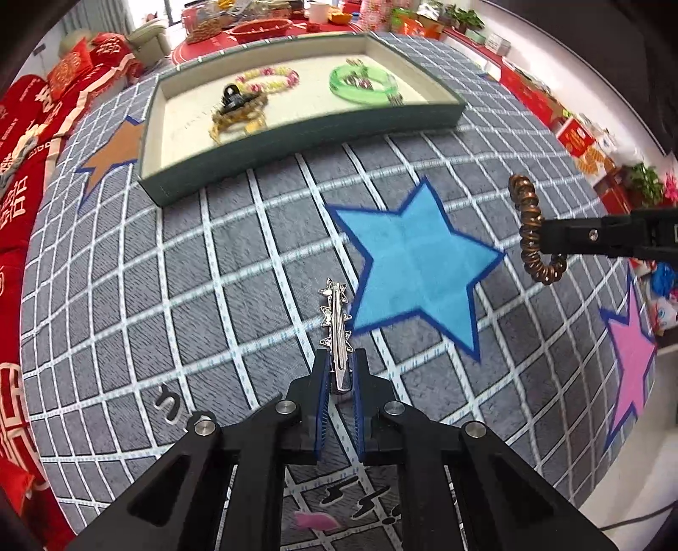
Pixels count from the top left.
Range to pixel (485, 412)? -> I'd say 13.4 cm.
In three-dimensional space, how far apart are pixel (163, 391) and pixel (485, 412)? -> It's about 19.9 cm.
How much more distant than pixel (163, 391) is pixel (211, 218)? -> Approximately 3.7 cm.
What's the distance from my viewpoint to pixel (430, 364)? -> I'd say 14.2 cm.
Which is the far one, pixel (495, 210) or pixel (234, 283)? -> Pixel (495, 210) is deeper.
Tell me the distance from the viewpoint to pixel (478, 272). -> It's 16.4 cm away.
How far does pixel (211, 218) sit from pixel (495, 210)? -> Around 21.9 cm.
